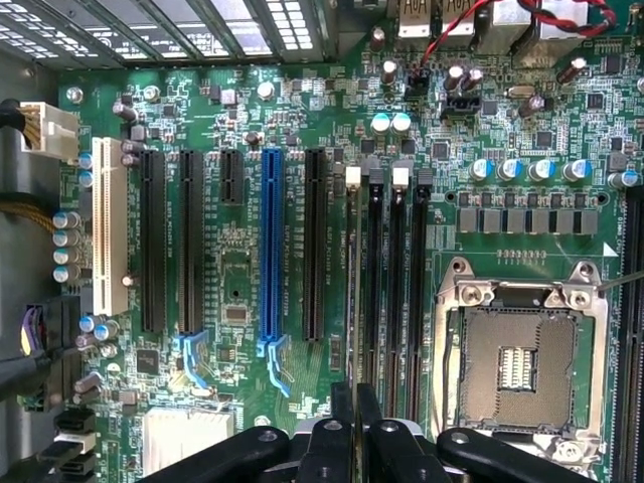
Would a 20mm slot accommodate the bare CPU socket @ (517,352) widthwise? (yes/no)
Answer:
no
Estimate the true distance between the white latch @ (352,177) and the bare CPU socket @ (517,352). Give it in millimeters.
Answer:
113mm
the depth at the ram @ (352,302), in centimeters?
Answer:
19.1cm
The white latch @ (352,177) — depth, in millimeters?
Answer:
176mm
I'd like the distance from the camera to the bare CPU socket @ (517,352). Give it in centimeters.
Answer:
18.4cm
